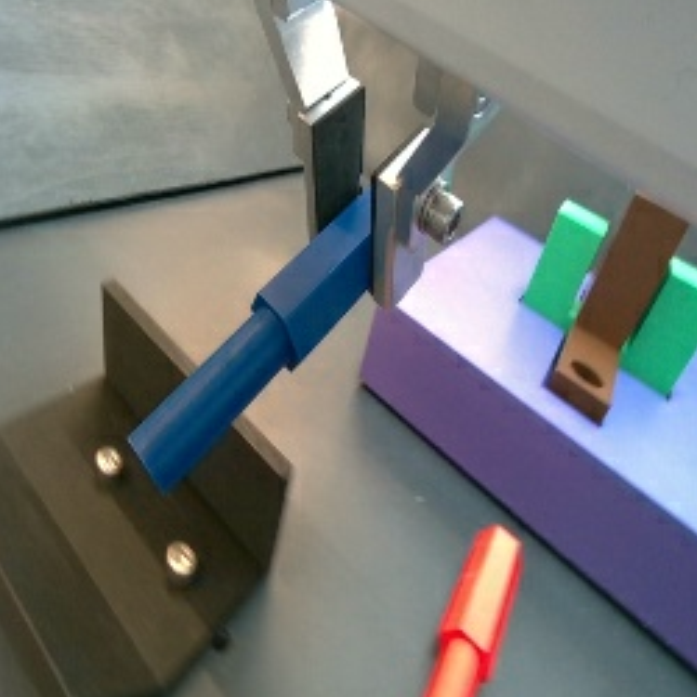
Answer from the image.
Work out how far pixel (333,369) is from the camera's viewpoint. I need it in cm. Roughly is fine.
30

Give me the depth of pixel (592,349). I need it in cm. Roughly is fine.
27

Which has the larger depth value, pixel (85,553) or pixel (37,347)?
pixel (37,347)

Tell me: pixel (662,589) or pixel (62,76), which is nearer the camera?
pixel (662,589)

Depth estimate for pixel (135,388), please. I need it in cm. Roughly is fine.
21

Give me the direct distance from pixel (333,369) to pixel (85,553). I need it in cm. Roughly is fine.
17

